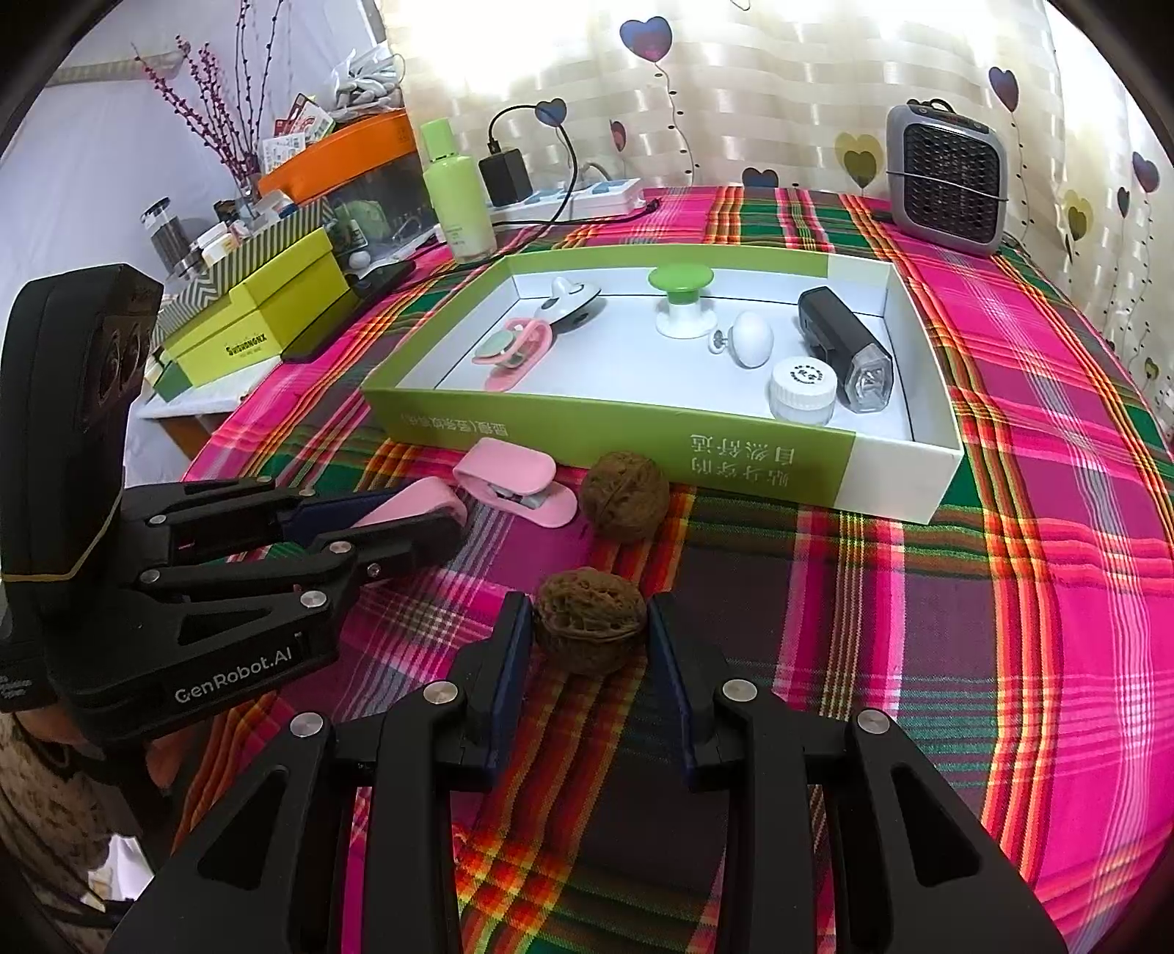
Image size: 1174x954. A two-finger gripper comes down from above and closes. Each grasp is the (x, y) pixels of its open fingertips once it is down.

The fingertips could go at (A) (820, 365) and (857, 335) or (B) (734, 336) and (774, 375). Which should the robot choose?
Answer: B

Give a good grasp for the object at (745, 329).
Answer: [[709, 368], [788, 343]]

